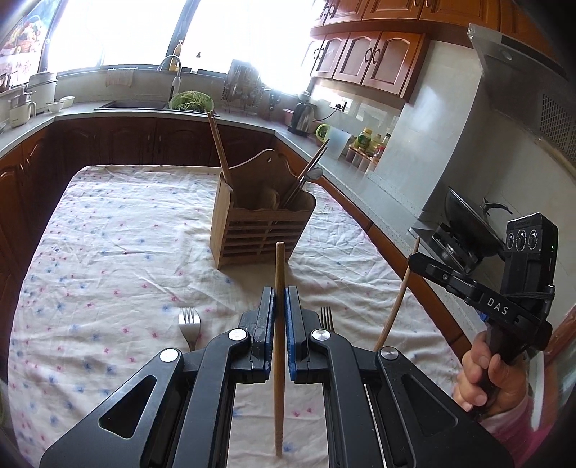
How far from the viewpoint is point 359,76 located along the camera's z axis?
0.958m

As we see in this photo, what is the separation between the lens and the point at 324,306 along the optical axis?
1.175 ft

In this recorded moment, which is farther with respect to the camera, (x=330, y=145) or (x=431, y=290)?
(x=330, y=145)

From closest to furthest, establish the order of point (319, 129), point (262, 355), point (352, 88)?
point (262, 355)
point (319, 129)
point (352, 88)

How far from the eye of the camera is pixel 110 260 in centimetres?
27.7

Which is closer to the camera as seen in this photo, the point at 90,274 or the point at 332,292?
the point at 90,274

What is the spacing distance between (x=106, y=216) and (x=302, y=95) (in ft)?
6.382

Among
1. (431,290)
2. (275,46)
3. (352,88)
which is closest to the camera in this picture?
(431,290)

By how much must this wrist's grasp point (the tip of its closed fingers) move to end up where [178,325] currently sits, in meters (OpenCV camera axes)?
(-0.126, 0.079, 0.119)

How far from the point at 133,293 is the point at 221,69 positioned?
189.5 cm

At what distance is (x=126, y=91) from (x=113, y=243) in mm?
1588

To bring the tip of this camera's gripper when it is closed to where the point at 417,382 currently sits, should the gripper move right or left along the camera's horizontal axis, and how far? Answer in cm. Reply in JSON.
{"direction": "right", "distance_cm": 4.6}

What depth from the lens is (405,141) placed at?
2.748ft

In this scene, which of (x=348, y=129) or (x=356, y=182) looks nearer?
(x=356, y=182)

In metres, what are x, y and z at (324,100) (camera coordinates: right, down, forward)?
(0.420, -1.210, 1.687)

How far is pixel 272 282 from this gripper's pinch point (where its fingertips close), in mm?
239

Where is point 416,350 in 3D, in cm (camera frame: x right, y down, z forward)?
(26.5, 21.7, 32.0)

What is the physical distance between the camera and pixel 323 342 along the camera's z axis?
0.246ft

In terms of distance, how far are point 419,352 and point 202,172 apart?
0.666 metres

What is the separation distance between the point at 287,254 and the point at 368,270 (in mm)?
210

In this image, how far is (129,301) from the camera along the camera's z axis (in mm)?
243

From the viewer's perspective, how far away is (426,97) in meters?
0.686

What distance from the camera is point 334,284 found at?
0.407 metres

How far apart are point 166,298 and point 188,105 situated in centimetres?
137.1

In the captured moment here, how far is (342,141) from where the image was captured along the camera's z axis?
1083 mm

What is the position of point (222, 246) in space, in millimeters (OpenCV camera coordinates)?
(-81, 14, 325)

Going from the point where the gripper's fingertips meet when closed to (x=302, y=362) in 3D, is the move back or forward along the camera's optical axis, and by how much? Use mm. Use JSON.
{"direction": "back", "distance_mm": 60}
